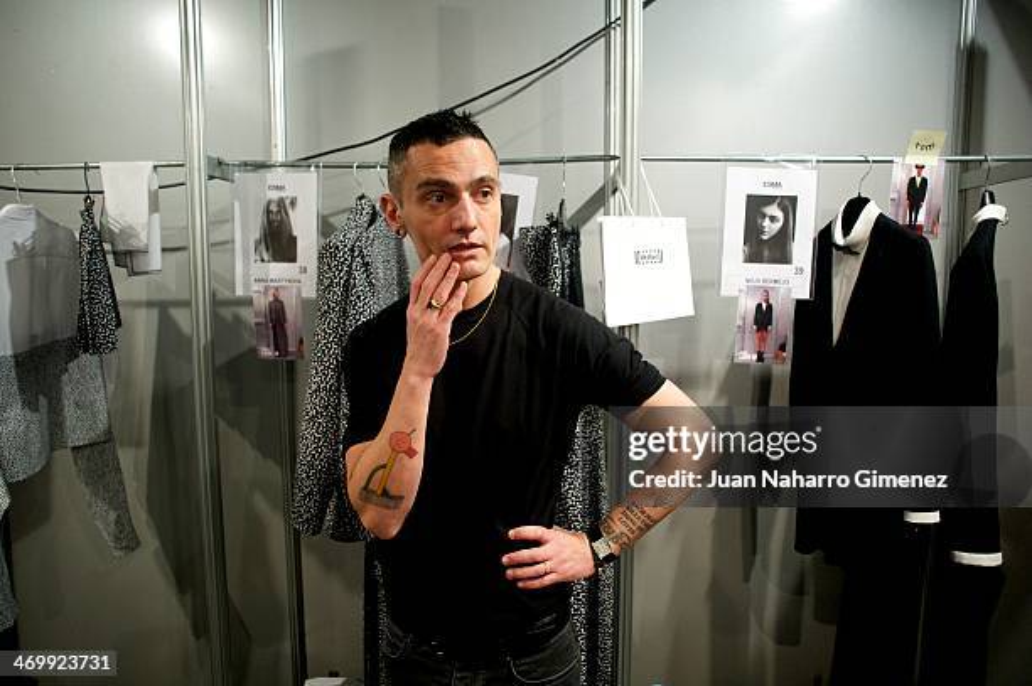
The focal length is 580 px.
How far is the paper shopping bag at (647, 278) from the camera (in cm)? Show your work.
Edges: (646, 216), (646, 323)
Actual size ≈ 20.1 cm
Apparent size = 323 − 216 = 107 px
Depth = focal length × actual size / apparent size = 580 × 20.1 / 107 = 109.0 cm
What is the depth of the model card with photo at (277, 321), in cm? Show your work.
Edges: (276, 282), (278, 358)
Actual size ≈ 16.7 cm
Apparent size = √((278 − 276)² + (358 − 282)²) = 76 px
Depth = focal length × actual size / apparent size = 580 × 16.7 / 76 = 127.4 cm
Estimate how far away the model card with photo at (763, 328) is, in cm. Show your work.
Edges: (763, 284), (763, 363)
Actual size ≈ 16.7 cm
Apparent size = 363 − 284 = 79 px
Depth = focal length × actual size / apparent size = 580 × 16.7 / 79 = 122.6 cm
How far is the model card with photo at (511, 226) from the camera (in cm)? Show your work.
Edges: (519, 174), (515, 273)
Actual size ≈ 21.1 cm
Apparent size = √((519 − 515)² + (273 − 174)²) = 99 px
Depth = focal length × actual size / apparent size = 580 × 21.1 / 99 = 123.6 cm
